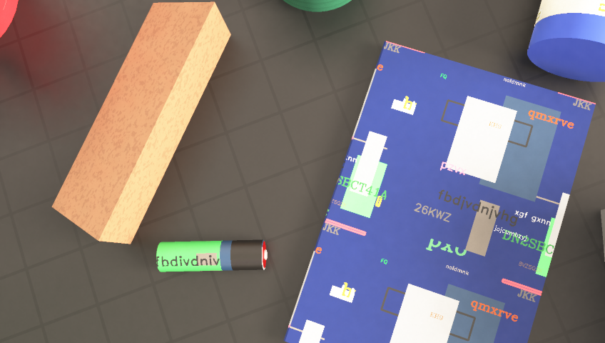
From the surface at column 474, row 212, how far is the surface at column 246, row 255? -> 140 millimetres
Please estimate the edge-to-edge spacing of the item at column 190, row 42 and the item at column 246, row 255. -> 20 millimetres
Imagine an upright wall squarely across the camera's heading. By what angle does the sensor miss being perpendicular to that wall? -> 10°
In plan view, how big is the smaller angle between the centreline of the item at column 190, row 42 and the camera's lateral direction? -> 66°
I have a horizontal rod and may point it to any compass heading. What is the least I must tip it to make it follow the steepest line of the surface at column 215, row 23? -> 90°
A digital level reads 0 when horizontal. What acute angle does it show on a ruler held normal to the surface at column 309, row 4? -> 2°
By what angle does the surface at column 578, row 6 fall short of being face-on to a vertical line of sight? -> 30°
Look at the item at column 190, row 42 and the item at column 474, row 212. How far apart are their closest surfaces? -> 99 millimetres
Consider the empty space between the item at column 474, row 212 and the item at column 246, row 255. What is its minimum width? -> 25 millimetres
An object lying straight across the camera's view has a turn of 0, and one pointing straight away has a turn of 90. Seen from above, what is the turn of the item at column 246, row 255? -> 1°
